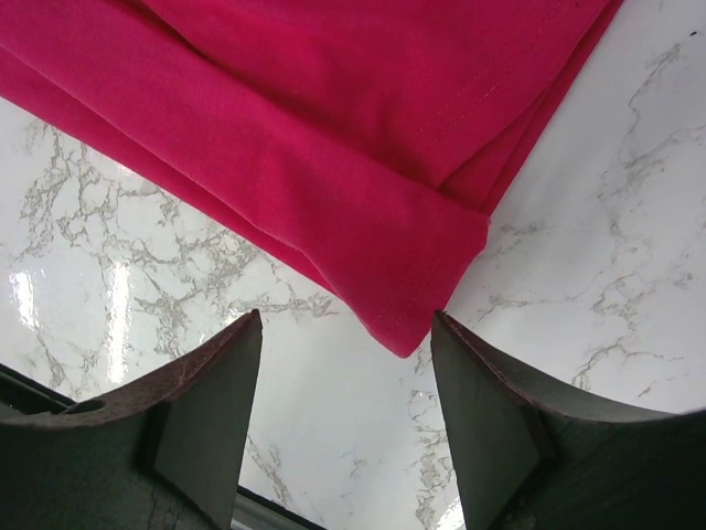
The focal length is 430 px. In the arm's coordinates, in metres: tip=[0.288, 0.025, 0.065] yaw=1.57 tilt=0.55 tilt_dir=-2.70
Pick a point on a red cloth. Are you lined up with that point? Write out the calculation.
Red cloth: pixel (356, 135)
Spot straight below the gripper: (366, 287)
Gap right in the image ~ -0.008 m
Gap up in the image ~ 0.059 m
Image right, in the arm's axes = (cos(yaw), sin(yaw)) = (cos(1.57), sin(1.57)) = (0.001, 1.000)
Image up, in the arm's axes = (-sin(yaw), cos(yaw)) = (-1.000, 0.001)
Move = gap right * image right + gap up * image up = -0.008 * (0.001, 1.000) + 0.059 * (-1.000, 0.001) = (-0.059, -0.008) m
Goal = tip + move = (0.288, 0.025) + (-0.059, -0.008) = (0.229, 0.017) m
Length of the move = sqrt((-0.059)**2 + (-0.008)**2) = 0.060 m
Lined up (within 0.02 m)? 0.060 >= 0.02, so no
